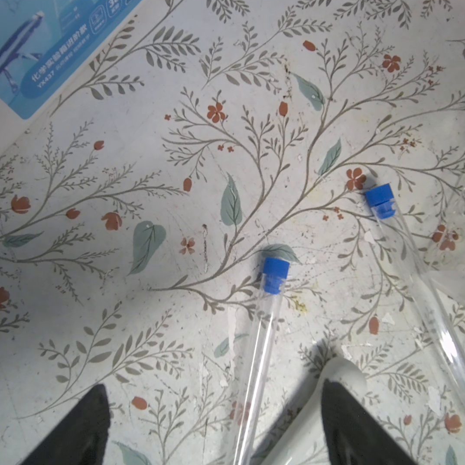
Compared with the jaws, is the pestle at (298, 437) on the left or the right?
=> Right
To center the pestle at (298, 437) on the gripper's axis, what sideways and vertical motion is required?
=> Right: 2.0 in, down: 3.5 in
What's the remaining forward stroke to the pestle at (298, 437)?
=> 1.6 in
